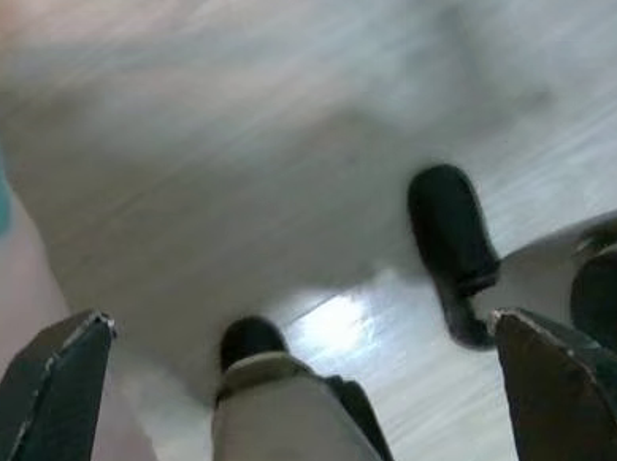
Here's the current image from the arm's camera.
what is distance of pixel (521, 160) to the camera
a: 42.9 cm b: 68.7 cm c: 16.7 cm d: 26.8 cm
b
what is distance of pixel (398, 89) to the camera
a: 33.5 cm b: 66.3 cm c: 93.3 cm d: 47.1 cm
b
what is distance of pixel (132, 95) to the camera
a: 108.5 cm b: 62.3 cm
b
